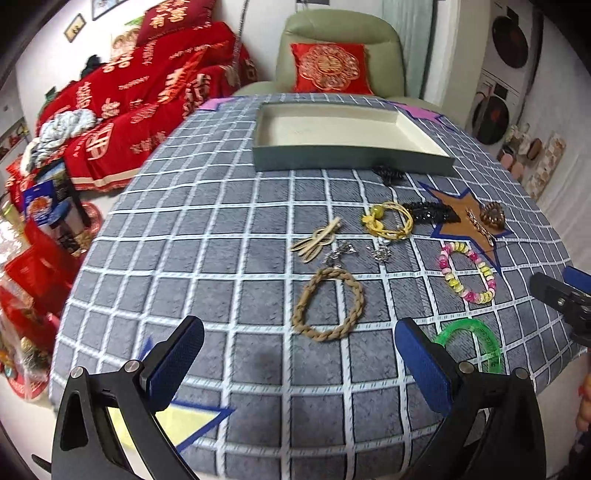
As for the surface at (140, 302) and the surface at (226, 213), the farther away is the surface at (226, 213).
From the lens, the surface at (355, 343) is about 14.5 cm away.
From the lens, the surface at (307, 286) is about 16.8 cm away.
